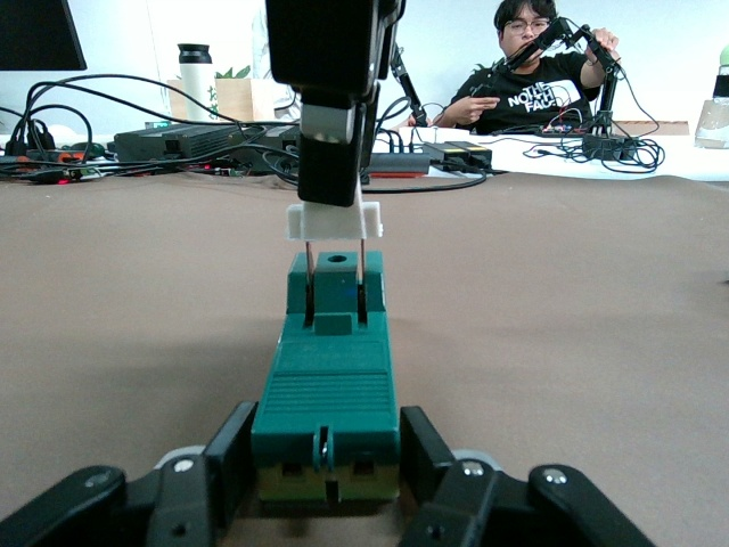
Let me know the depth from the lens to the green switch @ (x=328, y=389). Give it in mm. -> 142 mm
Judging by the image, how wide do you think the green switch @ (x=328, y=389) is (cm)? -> 4 cm
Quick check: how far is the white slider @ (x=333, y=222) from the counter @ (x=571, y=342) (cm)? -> 14 cm
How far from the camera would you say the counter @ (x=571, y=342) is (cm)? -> 22 cm
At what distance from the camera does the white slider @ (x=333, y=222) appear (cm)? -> 17 cm
